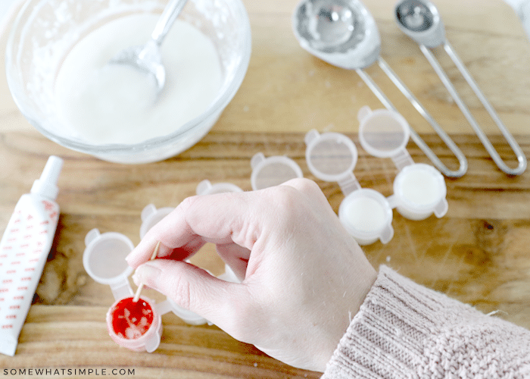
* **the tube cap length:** 0.027 metres
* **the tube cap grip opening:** 0.011 metres
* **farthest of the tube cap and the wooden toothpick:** The tube cap
